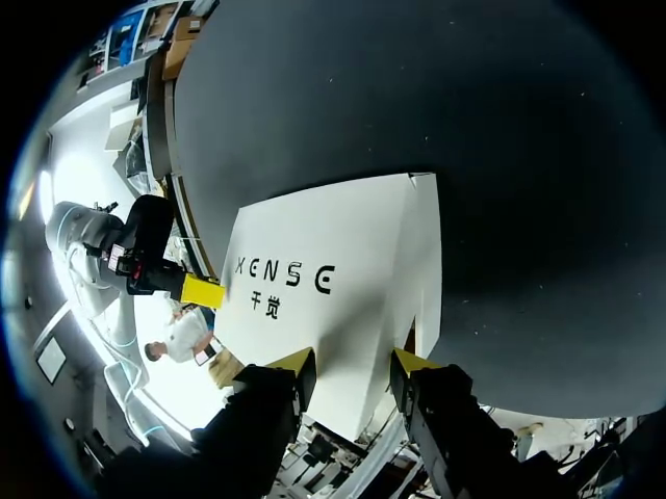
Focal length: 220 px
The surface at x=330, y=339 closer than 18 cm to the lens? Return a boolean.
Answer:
true
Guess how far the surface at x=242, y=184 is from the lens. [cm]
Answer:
27.4
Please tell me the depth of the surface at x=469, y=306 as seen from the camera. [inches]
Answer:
5.9
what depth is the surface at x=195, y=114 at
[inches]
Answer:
11.8
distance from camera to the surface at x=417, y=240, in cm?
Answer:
11.9
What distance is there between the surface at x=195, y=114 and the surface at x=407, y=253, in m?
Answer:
0.519
